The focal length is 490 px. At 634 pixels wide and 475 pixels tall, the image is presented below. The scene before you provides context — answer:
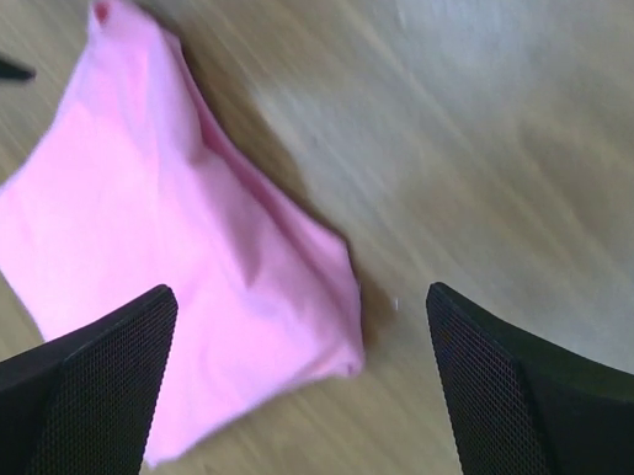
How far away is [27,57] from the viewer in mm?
310

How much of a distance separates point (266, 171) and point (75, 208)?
0.12m

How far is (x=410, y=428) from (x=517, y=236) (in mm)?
108

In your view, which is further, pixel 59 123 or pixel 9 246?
pixel 9 246

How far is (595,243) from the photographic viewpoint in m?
0.18

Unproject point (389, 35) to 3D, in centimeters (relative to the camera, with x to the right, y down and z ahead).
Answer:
(2.9, -8.2, 19.6)

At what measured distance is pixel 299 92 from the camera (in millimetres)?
221

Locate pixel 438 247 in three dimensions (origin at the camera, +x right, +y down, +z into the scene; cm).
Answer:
(5.2, 0.4, 20.7)

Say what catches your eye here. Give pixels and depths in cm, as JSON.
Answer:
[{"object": "pink shirt", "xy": [166, 229], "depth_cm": 24.5}]

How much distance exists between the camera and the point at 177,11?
0.798 feet

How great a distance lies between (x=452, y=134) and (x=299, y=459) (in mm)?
197

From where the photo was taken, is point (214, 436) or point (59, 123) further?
point (214, 436)

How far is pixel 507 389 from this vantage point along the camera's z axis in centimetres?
8.7

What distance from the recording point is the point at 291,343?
0.22m

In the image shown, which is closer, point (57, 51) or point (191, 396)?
point (191, 396)

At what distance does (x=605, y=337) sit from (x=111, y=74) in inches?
9.94

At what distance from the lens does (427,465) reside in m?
0.24

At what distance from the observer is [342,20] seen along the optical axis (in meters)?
0.20
